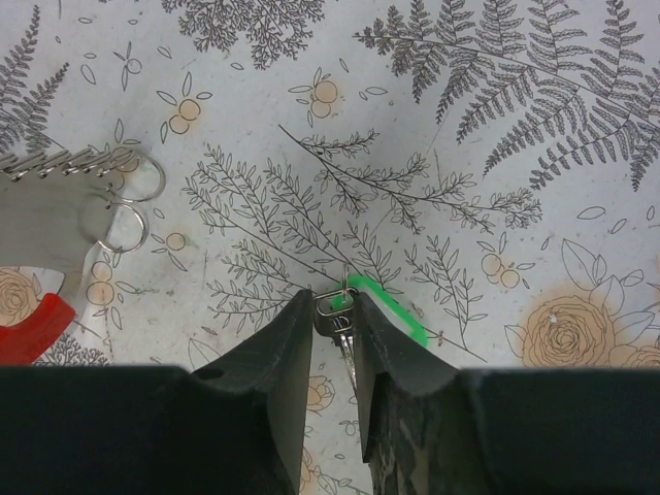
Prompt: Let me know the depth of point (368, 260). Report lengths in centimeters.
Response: 17.8 cm

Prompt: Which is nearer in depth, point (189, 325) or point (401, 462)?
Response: Point (401, 462)

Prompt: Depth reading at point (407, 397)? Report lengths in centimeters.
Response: 5.7 cm

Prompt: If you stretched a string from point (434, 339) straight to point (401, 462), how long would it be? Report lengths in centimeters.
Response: 11.8 cm

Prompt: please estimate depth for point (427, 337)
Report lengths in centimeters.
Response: 17.8 cm

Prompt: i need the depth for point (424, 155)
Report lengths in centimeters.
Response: 17.6 cm

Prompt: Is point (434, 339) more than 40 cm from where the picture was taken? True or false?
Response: False

